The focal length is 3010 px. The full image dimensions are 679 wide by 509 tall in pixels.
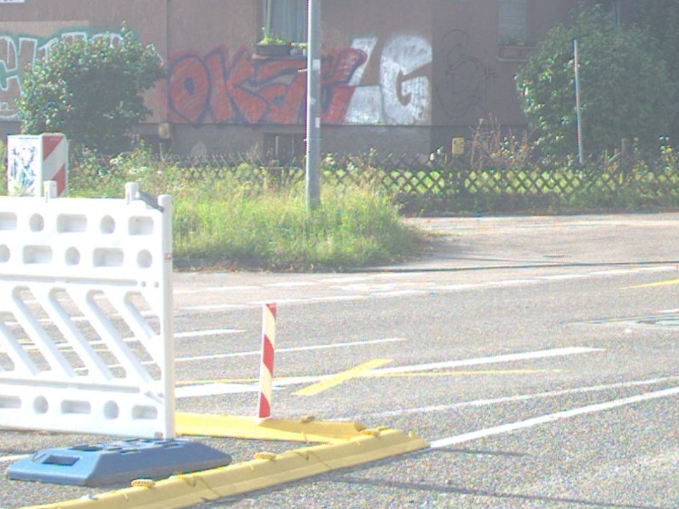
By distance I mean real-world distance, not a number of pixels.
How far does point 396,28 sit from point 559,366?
3190 centimetres

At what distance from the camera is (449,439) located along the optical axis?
13506 mm

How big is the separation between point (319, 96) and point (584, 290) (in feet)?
83.9

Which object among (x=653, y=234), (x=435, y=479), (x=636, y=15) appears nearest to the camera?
(x=435, y=479)

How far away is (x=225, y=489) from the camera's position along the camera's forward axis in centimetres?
1103

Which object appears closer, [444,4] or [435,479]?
[435,479]

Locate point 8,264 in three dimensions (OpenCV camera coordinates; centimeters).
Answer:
(-137, 4, 1259)

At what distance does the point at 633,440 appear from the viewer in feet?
43.9

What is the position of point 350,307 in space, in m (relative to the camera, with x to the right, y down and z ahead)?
(0.08, 0.39, 22.20)

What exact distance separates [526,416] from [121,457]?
125 inches

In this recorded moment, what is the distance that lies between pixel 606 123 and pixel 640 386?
30037 millimetres

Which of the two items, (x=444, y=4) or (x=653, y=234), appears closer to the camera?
(x=653, y=234)

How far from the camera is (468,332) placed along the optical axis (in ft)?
65.2

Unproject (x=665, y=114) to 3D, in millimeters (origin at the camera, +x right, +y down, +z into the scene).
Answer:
(4951, -2108, 45621)

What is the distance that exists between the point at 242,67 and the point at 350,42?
218 centimetres

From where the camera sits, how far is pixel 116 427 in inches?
483

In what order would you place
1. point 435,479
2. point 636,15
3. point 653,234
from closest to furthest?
1. point 435,479
2. point 653,234
3. point 636,15

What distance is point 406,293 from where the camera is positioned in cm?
2432

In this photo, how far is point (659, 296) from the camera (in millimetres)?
23232

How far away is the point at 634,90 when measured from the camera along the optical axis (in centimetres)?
4556

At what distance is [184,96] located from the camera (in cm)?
5110

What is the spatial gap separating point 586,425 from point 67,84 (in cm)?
3246

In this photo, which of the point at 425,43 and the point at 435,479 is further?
the point at 425,43
